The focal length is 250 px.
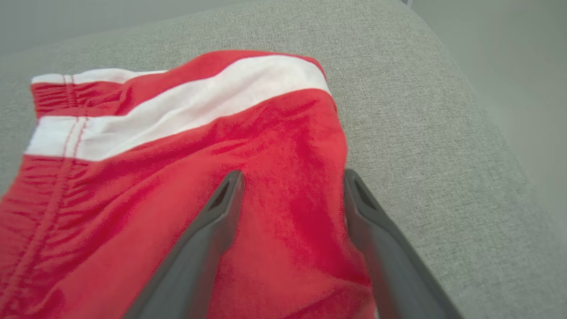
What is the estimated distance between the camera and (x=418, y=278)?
62 millimetres

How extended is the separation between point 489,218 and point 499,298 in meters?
0.038

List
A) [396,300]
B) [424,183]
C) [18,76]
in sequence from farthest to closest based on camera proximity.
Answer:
[18,76]
[424,183]
[396,300]

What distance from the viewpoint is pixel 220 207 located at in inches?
3.31

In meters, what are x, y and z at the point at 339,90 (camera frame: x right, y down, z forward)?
(0.035, -0.043, 0.154)

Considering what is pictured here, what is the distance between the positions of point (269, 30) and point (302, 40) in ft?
0.083

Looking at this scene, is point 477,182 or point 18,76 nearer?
point 477,182

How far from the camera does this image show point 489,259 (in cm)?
11.8

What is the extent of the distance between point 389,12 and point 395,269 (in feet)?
0.688

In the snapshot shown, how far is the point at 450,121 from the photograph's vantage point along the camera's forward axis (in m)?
0.152

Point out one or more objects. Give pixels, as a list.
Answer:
- garment (162, 152)

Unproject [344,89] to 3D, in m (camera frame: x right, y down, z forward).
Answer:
(0.039, -0.044, 0.155)

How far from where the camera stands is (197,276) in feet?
0.212

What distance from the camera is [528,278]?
0.116m

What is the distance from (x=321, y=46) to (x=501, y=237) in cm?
15.4

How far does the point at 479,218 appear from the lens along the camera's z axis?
0.126 meters

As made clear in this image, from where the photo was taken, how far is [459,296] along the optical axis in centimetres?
11.0

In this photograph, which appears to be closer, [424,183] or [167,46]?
[424,183]
